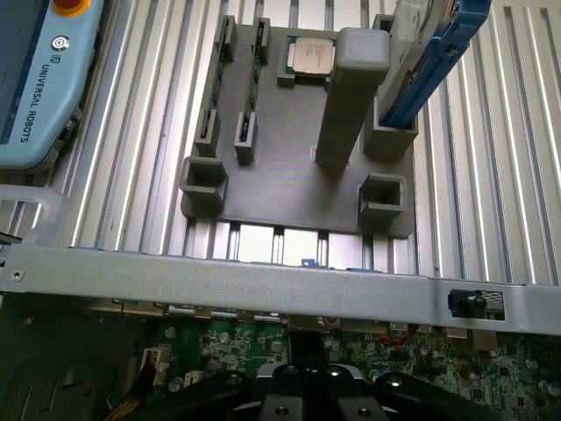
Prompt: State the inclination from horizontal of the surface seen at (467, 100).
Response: 0 deg

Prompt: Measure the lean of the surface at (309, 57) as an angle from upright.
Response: 88 deg

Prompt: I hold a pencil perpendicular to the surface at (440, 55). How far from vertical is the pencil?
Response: 88 deg

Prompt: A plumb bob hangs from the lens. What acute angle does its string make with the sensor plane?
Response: 71 deg

